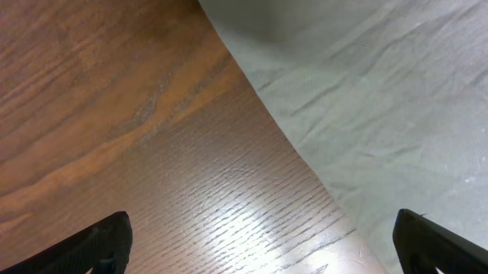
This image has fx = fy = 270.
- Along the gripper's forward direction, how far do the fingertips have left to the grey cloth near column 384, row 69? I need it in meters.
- The grey cloth is 0.123 m ahead.
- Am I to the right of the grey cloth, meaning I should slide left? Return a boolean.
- False
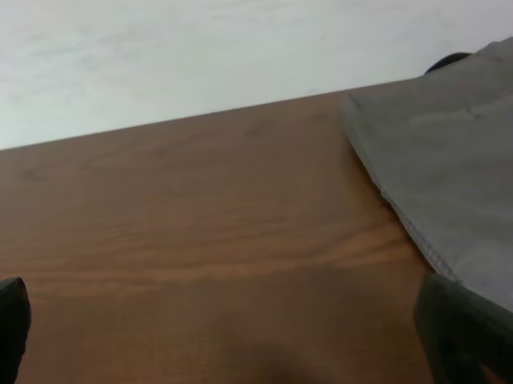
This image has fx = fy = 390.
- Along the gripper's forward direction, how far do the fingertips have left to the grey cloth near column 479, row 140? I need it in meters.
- The grey cloth is 0.267 m ahead.
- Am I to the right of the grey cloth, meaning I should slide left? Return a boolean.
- False
